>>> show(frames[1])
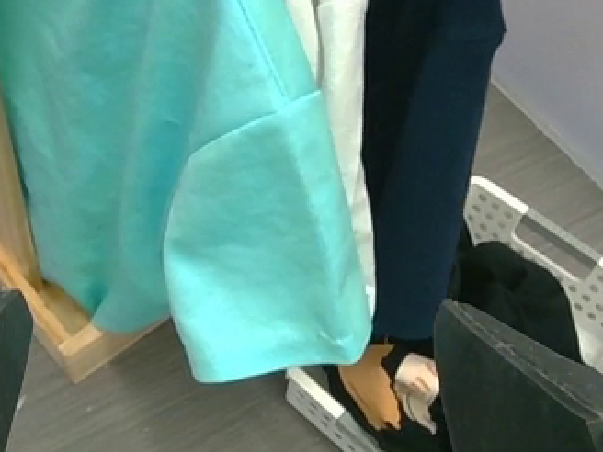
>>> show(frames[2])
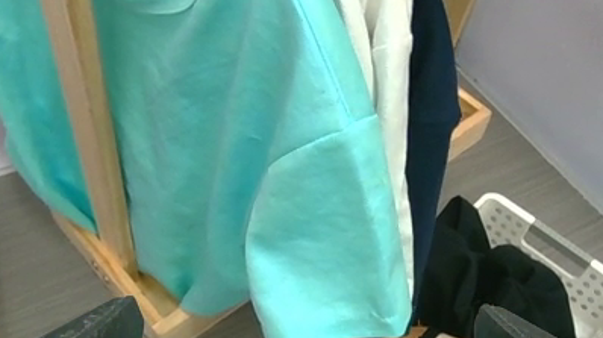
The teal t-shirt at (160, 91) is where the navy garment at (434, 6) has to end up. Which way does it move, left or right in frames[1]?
Left

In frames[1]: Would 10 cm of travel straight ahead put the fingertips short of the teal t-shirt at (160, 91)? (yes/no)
Yes

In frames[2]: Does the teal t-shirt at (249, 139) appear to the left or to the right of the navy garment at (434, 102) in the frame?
Left

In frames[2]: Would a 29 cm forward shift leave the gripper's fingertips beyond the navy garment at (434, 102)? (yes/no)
Yes

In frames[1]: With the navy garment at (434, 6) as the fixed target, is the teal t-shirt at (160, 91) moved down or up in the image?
Up

